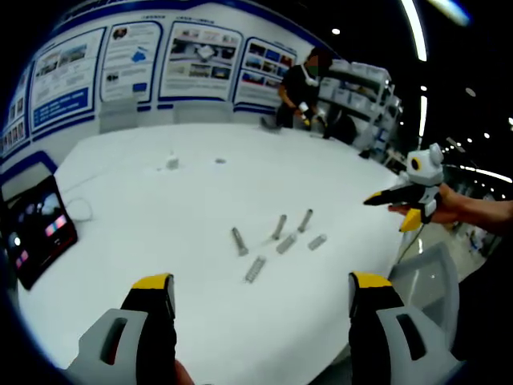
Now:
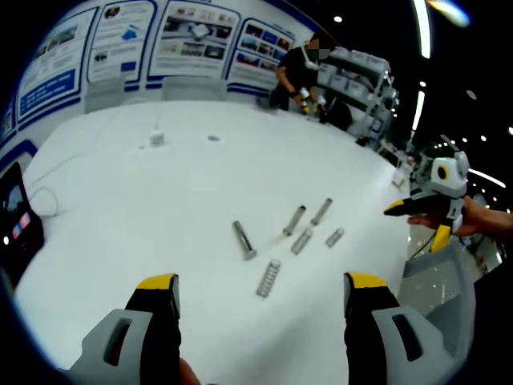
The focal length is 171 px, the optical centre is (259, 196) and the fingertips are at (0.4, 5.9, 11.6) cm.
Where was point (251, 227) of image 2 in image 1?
[246, 233]
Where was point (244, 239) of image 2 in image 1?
[239, 240]
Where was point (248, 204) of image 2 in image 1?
[245, 215]
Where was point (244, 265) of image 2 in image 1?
[237, 261]
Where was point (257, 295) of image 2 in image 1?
[245, 281]
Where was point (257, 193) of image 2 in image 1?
[254, 207]
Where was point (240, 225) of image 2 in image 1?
[237, 231]
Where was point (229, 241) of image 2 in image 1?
[228, 243]
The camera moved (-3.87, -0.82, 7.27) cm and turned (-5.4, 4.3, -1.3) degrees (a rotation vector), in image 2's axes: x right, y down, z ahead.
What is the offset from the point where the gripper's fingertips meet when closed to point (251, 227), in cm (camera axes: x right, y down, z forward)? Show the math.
Same point in image 1: (246, 233)
Lens distortion: small
Corrected for the turn = (246, 233) rotated by (5.4, -4.3, 1.3) degrees = (233, 216)
Shift in x = 233 - 251 = -18 px
Pixels from centre = 233 - 259 = -26 px
Depth = (focal length · move right - pixels from centre · move ahead) / shift = (171 · (-3.87) - (-26) · 7.27) / (-18) = (-661.77 - (-189.02)) / (-18) = -472.75 / (-18) = 26.3 cm
Right of the camera = (x - centre x) · depth / focal length = (251 - 259) · 26.3 / 171 = -1.2 cm
Down from the camera = (y - centre y) · depth / focal length = (227 - 196) · 26.3 / 171 = 4.8 cm
From the fingertips = (right, down, depth) - fingertips = (-1.2, 4.8, 26.3) - (0.4, 5.9, 11.6) = (-1.6, -1.1, 14.7) cm
Would the fingertips close on that exact spot? no
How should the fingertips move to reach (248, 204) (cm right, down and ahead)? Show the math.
Same point in image 1: (245, 215)
Lens distortion: small
Corrected for the turn = (245, 215) rotated by (5.4, -4.3, 1.3) degrees = (232, 198)
Shift in x = 232 - 248 = -16 px
Pixels from centre = 232 - 259 = -27 px
Depth = (focal length · move right - pixels from centre · move ahead) / shift = (171 · (-3.87) - (-27) · 7.27) / (-16) = (-661.77 - (-196.29)) / (-16) = -465.48 / (-16) = 29.1 cm
Right of the camera = (x - centre x) · depth / focal length = (248 - 259) · 29.1 / 171 = -1.9 cm
Down from the camera = (y - centre y) · depth / focal length = (204 - 196) · 29.1 / 171 = 1.4 cm
From the fingertips = (right, down, depth) - fingertips = (-1.9, 1.4, 29.1) - (0.4, 5.9, 11.6) = (-2.3, -4.5, 17.5) cm
Would the fingertips close on that exact spot? no
